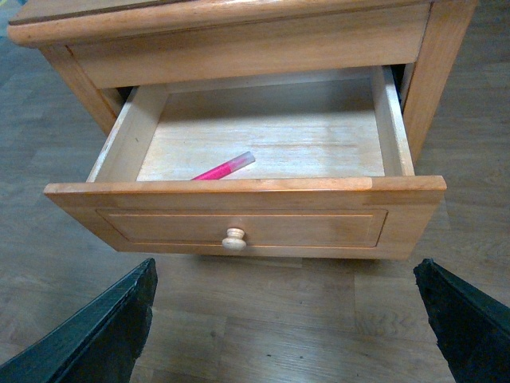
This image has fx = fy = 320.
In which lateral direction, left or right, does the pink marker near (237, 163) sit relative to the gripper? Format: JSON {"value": "left"}
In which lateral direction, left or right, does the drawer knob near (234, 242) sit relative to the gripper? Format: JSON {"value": "left"}
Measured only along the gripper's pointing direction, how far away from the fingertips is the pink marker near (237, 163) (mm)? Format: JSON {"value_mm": 304}
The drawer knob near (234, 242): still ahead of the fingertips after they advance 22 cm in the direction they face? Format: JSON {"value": false}
